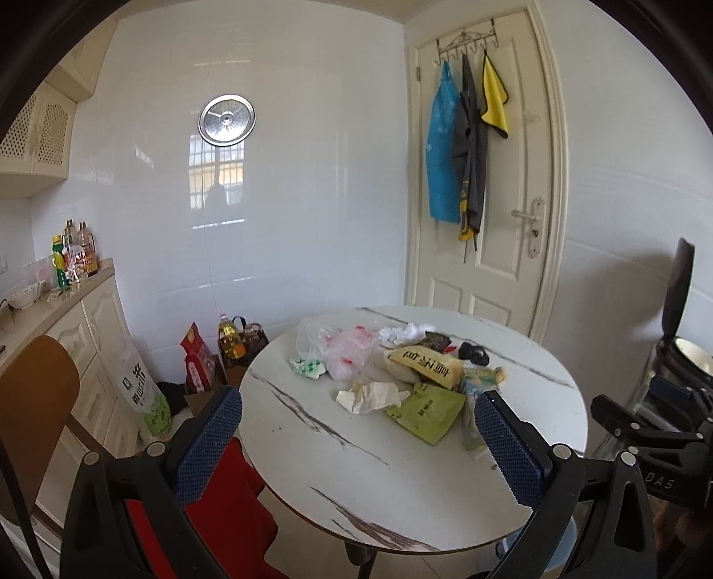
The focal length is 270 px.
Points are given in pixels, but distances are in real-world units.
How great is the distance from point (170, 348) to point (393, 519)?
4.539ft

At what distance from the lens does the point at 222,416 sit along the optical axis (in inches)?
3.59

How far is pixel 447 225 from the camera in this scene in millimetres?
1316

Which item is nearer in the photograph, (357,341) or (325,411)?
(325,411)

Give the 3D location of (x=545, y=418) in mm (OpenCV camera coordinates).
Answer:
(256, 149, 301)

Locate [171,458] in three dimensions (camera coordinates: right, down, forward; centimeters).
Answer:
(-5.8, 4.5, 6.2)

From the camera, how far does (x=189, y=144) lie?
900mm

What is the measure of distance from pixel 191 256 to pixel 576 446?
1416mm

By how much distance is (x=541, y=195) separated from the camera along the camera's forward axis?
81.5 cm

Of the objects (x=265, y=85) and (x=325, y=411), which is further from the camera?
(x=265, y=85)

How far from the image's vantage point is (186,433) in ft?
0.24

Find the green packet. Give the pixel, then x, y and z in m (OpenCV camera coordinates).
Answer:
(425, 411), at (0.082, 0.127, 0.329)

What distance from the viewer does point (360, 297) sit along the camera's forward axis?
161.5cm

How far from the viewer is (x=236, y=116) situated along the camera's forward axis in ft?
3.09

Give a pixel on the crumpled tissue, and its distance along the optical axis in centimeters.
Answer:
(372, 396), 36.8 centimeters

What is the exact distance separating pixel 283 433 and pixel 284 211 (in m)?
1.15

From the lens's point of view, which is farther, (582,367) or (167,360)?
(167,360)

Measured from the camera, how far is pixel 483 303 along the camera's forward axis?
1.21m

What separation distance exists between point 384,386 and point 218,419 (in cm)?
30.6
